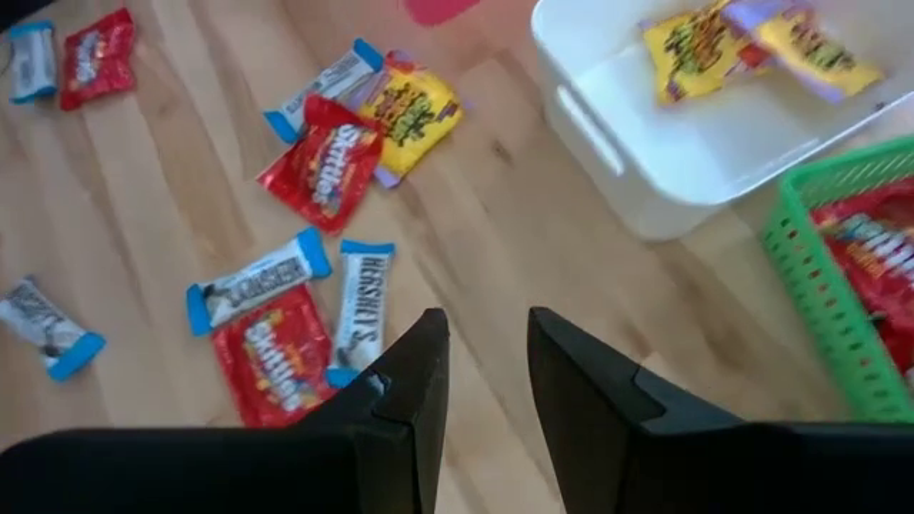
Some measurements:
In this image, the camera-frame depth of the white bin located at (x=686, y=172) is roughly 0.275 metres.
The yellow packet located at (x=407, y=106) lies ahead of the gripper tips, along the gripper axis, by 0.224 metres.
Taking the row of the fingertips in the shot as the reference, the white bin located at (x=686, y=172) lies above it.
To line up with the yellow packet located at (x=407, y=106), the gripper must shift left.
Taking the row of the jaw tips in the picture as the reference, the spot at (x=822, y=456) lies below it.
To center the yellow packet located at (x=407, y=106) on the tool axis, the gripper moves 0.042 metres left and 0.040 metres up.
